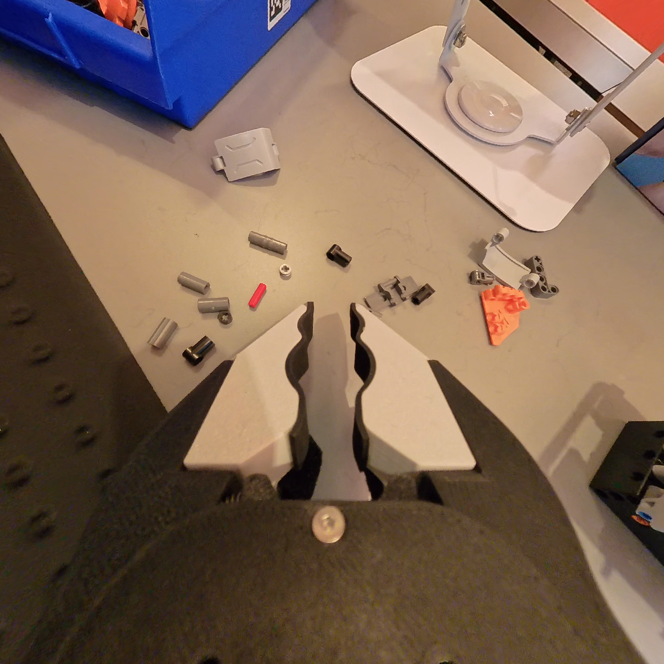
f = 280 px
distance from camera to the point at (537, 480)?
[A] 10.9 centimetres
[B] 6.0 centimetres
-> B
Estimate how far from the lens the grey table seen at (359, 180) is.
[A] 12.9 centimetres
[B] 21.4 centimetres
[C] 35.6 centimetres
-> B
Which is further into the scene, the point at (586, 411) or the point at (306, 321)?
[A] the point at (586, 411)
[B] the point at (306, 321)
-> A
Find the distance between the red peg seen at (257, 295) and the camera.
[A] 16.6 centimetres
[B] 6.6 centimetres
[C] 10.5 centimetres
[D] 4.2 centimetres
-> A
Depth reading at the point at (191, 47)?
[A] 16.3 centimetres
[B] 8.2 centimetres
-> A
